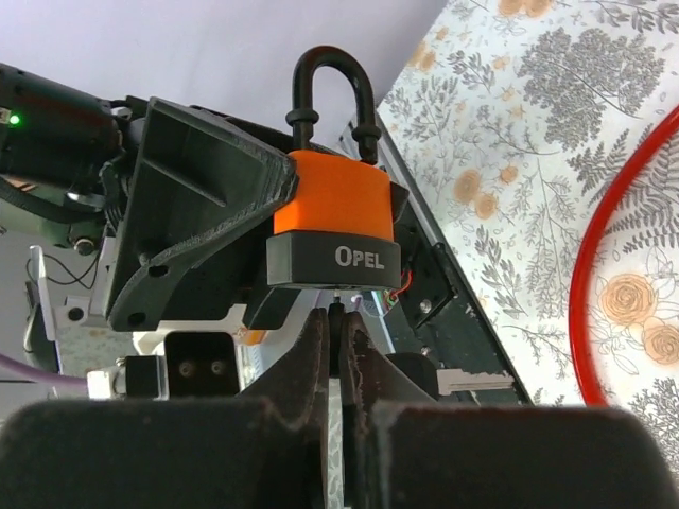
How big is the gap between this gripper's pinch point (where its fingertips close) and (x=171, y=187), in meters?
0.088

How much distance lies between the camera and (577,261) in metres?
0.375

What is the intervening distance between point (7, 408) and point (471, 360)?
2109 mm

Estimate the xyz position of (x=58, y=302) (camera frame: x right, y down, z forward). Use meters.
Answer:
(-0.447, 0.077, 0.725)

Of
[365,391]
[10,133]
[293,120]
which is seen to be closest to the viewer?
[365,391]

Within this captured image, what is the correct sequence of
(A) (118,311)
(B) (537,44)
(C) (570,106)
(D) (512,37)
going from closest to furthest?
(A) (118,311), (C) (570,106), (B) (537,44), (D) (512,37)

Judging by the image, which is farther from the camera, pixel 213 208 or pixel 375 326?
pixel 375 326

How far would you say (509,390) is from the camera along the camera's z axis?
0.413 meters

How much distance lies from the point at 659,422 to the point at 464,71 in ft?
1.399

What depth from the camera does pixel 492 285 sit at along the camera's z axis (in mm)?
455

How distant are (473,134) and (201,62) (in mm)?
397

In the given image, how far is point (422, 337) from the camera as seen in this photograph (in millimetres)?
517

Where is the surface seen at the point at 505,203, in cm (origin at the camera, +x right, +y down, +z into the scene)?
(16.8, -5.2, 46.3)

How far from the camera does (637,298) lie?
0.339 m

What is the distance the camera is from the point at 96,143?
0.237 meters

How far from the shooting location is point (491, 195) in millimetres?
480

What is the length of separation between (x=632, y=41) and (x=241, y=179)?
0.397 m

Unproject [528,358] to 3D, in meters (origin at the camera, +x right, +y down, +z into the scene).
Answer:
(0.168, 0.093, 0.403)

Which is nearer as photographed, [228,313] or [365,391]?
[365,391]

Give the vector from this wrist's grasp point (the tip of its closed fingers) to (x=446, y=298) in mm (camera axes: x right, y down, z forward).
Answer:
(116, 28, 347)

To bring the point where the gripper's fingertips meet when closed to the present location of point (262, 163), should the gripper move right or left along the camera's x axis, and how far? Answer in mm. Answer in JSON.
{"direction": "left", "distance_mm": 23}

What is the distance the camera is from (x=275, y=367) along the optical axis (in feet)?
0.309

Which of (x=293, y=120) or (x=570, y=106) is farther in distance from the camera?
(x=570, y=106)

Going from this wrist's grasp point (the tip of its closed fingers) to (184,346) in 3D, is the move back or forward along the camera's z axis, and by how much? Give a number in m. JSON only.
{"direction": "forward", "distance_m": 0.095}

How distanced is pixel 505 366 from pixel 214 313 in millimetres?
298

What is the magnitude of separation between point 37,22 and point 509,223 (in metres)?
0.617

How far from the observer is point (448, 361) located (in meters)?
0.480
